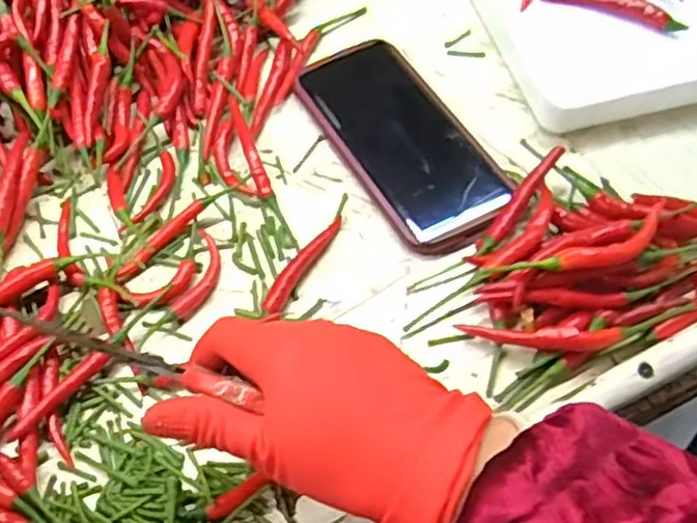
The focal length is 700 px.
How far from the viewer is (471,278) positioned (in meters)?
0.42

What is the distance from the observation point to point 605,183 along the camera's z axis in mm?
495

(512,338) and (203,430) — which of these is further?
(512,338)

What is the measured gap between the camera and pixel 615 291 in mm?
436

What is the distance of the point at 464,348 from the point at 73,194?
0.28 metres

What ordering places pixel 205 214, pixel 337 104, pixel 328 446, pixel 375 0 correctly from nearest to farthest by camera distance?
pixel 328 446 → pixel 205 214 → pixel 337 104 → pixel 375 0

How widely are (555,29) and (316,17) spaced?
6.98 inches

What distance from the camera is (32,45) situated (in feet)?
1.59

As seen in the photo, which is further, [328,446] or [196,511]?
[196,511]

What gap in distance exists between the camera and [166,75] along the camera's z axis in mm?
495

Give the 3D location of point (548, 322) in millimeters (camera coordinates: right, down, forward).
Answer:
(110, 36, 421)

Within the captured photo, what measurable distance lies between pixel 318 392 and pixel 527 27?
0.39 m

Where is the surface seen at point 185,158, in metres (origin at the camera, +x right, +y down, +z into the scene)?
(-0.115, -0.071, 0.476)

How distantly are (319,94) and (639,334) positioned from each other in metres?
0.26

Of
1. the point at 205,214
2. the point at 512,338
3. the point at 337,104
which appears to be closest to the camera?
the point at 512,338

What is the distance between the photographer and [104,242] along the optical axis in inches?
17.29

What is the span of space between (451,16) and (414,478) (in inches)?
16.63

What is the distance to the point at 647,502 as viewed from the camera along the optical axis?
0.25 meters

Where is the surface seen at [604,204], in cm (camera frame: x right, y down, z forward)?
(15.0, -3.2, 45.8)

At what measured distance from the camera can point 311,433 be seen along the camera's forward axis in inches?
10.32

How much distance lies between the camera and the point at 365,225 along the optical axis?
18.14 inches

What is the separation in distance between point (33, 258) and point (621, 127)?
1.331ft

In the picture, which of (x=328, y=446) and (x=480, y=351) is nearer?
(x=328, y=446)
